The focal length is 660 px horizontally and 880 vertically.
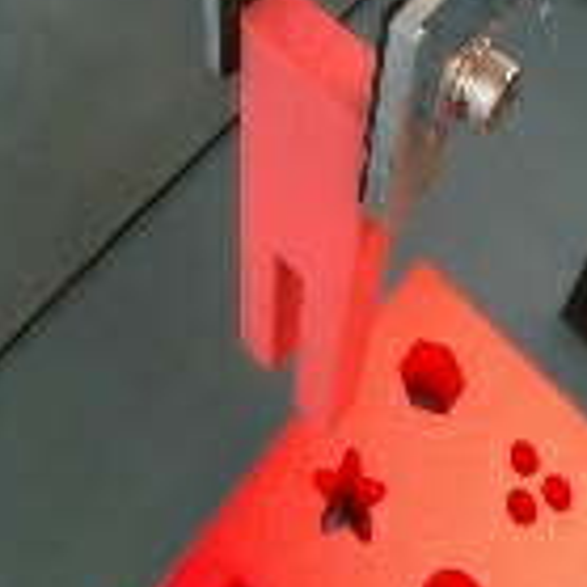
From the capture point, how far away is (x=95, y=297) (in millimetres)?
447

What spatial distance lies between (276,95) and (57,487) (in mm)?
302

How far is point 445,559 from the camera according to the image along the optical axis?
334 millimetres

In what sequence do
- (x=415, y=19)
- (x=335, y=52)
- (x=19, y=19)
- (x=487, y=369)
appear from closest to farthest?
1. (x=415, y=19)
2. (x=335, y=52)
3. (x=487, y=369)
4. (x=19, y=19)

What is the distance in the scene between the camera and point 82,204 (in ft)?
1.460

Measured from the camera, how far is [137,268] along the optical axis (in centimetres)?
45.7

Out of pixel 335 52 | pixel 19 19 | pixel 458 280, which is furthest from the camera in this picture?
pixel 458 280

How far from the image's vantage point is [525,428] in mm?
361

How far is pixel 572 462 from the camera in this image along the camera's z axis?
0.354 m

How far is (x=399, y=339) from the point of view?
0.381 metres

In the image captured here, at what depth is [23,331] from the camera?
43.6cm

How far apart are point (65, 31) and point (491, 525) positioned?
1.126 ft

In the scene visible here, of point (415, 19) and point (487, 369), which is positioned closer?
point (415, 19)

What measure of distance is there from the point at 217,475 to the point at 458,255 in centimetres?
20.0

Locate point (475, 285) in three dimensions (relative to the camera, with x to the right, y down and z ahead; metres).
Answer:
(0.124, -0.005, 0.455)

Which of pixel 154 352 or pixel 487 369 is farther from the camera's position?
pixel 154 352

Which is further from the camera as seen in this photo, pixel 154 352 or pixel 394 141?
pixel 154 352

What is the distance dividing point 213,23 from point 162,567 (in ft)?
0.939

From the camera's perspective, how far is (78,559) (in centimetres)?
38.0

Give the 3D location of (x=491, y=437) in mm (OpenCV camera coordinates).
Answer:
(106, 57, 359)

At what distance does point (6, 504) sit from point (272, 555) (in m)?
0.170

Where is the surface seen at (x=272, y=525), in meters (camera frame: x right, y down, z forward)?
(-0.011, 0.088, 0.339)

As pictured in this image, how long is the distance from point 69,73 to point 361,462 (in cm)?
26.7
